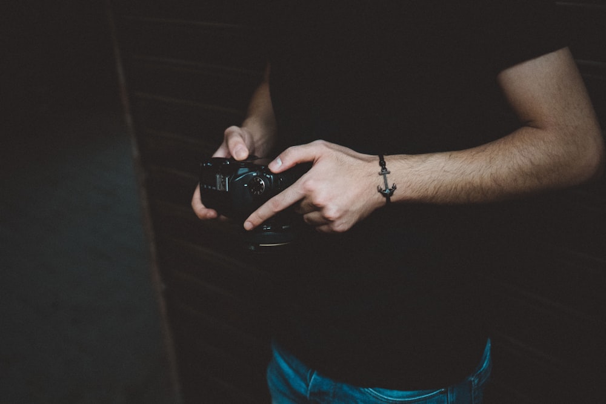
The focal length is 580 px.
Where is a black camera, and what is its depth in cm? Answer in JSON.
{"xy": [249, 195], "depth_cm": 71.4}
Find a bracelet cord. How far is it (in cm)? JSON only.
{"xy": [386, 188], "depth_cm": 69.4}
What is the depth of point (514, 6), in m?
0.612
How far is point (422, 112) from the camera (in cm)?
71.5
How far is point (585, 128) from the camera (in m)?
0.643
